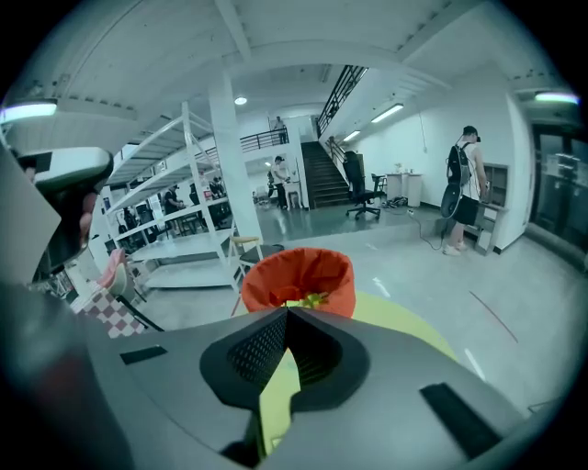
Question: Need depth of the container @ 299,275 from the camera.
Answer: about 0.9 feet

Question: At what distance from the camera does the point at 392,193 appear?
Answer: about 9.1 feet

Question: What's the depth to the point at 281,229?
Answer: about 7.3 feet

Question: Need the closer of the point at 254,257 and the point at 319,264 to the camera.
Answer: the point at 319,264

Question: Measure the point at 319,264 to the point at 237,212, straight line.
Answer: about 4.8 feet

